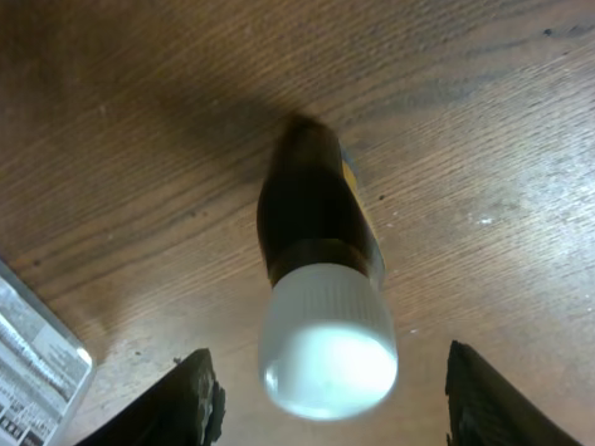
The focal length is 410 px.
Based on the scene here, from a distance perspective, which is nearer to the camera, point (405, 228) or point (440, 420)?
point (405, 228)

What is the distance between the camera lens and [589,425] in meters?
0.255

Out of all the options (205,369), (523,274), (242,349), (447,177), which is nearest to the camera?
(205,369)

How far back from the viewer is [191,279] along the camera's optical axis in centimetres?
21.2

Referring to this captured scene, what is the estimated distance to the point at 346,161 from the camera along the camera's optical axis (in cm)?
17.9

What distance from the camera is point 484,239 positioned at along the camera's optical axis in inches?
7.64

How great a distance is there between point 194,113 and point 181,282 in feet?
0.289

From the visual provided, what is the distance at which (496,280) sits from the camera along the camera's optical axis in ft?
0.674

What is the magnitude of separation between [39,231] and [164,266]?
0.200ft

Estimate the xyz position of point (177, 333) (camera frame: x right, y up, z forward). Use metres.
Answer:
(-0.066, -0.061, 0.229)

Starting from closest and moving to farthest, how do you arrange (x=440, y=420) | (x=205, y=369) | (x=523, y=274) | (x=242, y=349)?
(x=205, y=369) < (x=523, y=274) < (x=242, y=349) < (x=440, y=420)

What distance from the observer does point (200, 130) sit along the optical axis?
0.175 metres

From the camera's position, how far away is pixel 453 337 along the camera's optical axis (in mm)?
224

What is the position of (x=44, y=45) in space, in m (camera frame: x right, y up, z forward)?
(-0.099, 0.069, 0.162)

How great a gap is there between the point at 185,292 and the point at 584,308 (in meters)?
0.213

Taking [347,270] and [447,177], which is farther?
[447,177]

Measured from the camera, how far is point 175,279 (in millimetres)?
212

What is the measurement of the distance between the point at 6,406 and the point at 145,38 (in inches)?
6.48

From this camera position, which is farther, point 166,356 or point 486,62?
point 166,356

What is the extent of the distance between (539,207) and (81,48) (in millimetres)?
208

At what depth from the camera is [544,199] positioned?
183mm

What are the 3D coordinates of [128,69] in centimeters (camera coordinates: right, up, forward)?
(-6.7, 6.1, 16.5)

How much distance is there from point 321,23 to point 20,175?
0.149 m
